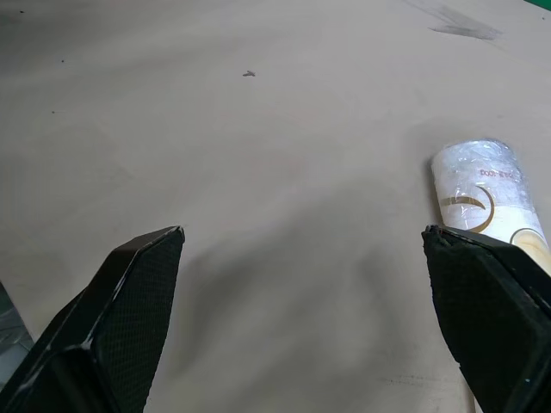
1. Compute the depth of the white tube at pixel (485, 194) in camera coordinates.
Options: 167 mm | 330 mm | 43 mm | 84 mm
167 mm
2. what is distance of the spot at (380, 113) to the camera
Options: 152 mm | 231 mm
231 mm
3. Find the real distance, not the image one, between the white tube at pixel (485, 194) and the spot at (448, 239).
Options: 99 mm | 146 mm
99 mm
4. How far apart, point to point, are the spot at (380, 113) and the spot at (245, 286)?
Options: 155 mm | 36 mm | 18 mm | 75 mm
155 mm
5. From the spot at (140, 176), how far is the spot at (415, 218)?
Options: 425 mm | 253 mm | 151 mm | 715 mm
151 mm
